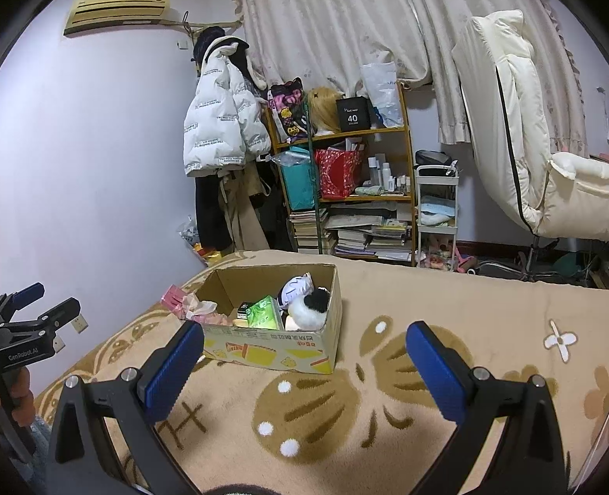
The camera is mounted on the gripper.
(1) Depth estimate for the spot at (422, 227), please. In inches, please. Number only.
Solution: 40
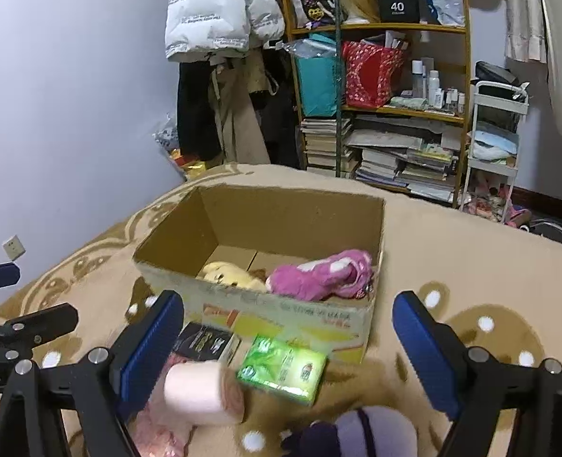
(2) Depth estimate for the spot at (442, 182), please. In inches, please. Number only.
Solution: 41
